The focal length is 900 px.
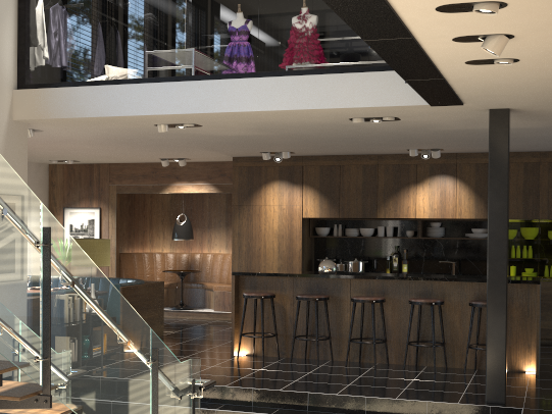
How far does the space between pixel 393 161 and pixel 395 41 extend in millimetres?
8354

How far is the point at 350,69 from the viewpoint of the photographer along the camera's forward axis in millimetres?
8449

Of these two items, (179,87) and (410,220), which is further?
(410,220)

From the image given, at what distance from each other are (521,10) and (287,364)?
21.5 feet

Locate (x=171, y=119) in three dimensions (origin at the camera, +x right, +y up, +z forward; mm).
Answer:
(-1078, 902, 9348)

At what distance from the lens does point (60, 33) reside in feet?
104

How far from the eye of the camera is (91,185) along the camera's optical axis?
1603cm

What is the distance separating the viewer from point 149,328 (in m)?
6.35

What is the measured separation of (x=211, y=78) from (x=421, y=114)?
2067 millimetres

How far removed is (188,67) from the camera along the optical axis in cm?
2753

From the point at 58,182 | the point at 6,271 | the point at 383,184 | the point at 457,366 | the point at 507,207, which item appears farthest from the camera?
the point at 58,182

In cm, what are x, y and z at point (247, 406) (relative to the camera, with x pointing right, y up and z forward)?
(-28, -197, 887)

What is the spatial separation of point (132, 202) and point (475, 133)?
770 centimetres

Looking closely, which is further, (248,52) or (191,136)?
(248,52)

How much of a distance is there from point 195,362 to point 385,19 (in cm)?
341

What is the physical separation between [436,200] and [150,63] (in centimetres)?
1952

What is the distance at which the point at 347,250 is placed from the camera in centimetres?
1457

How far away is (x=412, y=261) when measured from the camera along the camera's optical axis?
46.8ft

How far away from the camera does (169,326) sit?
14.1 m

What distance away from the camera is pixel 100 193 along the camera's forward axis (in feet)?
52.4

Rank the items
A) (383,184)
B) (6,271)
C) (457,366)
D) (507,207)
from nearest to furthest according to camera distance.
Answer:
(6,271)
(507,207)
(457,366)
(383,184)

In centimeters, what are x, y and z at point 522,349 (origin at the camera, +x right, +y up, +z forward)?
(275, -159, 1022)

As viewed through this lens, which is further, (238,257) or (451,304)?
(238,257)
